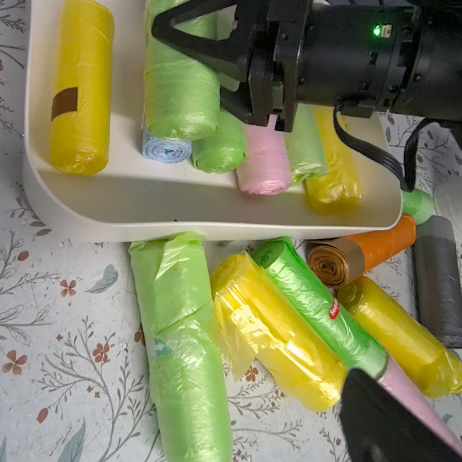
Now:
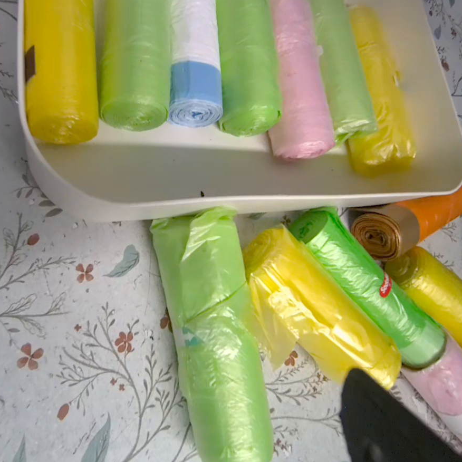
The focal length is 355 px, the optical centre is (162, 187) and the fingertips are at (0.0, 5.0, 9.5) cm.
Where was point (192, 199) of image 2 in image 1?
[166, 223]
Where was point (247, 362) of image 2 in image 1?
[210, 370]
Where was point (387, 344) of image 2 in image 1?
[335, 361]
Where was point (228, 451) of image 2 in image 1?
[191, 450]
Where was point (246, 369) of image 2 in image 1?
[209, 376]
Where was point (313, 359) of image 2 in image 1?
[271, 376]
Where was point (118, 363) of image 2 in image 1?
[95, 372]
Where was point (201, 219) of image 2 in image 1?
[174, 242]
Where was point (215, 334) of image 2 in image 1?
[183, 344]
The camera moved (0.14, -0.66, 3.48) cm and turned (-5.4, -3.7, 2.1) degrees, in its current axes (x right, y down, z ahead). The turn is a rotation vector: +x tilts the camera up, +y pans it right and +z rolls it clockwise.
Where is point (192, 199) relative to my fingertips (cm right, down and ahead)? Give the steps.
Same point in image 1: (166, 223)
Lens distortion: small, but non-square pixels can throw off triangulation
Estimated depth ≈ 18.7 cm
Right of the camera = (x − centre x) × depth / focal length = (192 − 162) × 18.7 / 355 = 1.6 cm
Down from the camera = (y − centre y) × depth / focal length = (199 − 187) × 18.7 / 355 = 0.6 cm
From the fingertips = (right, down, depth) − fingertips = (1.6, 0.6, 18.7) − (0.0, 5.0, 9.5) = (1.6, -4.4, 9.2) cm
Between the fingers? no
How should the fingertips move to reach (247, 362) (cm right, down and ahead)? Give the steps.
Same point in image 1: (210, 370)
Lens distortion: small
With the camera's turn undone = (210, 370) rotated by (5.4, 3.7, -2.1) degrees = (237, 329)
Shift in y = 329 − 362 = -33 px
Pixels from centre = 329 − 187 = 142 px
Depth = (focal length × move down − pixels from centre × move ahead) / shift = (355 × (-0.66) − 142 × 3.48) / (-33) = (-234.3 − 494.16) / (-33) = -728.46 / (-33) = 22.1 cm
Right of the camera ≈ 5.3 cm
Down from the camera ≈ 10.2 cm
From the fingertips = (right, down, depth) − fingertips = (5.3, 10.2, 22.1) − (0.0, 5.0, 9.5) = (5.3, 5.2, 12.6) cm
Between the fingers? no
